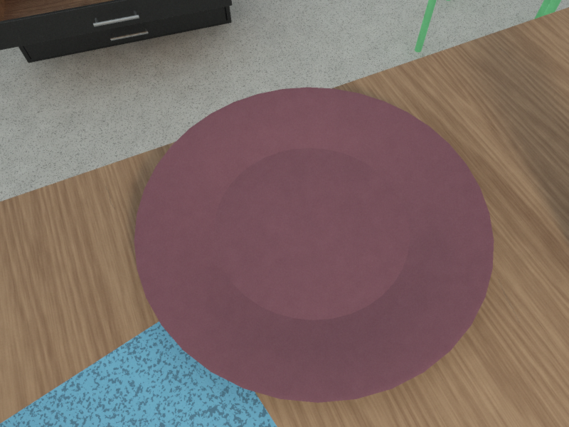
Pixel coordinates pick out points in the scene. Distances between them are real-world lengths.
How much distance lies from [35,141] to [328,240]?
160.3cm

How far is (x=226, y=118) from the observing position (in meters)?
0.39

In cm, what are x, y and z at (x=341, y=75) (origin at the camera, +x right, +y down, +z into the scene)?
(22.4, -54.1, 177.5)

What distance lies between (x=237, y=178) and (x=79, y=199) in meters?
0.13

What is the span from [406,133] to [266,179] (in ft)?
0.40

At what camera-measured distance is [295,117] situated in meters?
0.39

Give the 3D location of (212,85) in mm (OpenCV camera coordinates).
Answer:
(-279, -494, 1755)

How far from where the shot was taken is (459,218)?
0.34m

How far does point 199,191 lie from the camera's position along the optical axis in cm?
35.8

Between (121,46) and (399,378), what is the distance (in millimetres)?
1938

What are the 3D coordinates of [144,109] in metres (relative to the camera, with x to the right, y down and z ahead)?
(-0.525, -0.390, 1.697)

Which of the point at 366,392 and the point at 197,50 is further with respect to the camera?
the point at 197,50

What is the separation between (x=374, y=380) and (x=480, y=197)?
15.9 centimetres

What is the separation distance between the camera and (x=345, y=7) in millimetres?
1990

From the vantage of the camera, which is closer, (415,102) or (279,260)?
(279,260)

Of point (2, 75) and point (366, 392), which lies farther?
point (2, 75)

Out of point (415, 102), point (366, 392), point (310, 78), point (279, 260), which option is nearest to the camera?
point (366, 392)

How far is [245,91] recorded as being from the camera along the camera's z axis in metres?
1.74

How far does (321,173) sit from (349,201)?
1.36 inches

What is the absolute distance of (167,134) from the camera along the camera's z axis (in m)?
1.63

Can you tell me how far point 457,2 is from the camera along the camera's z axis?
199.7 centimetres

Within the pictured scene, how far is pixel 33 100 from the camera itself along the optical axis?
172.7 cm

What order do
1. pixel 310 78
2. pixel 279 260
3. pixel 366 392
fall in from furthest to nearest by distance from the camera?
pixel 310 78 → pixel 279 260 → pixel 366 392
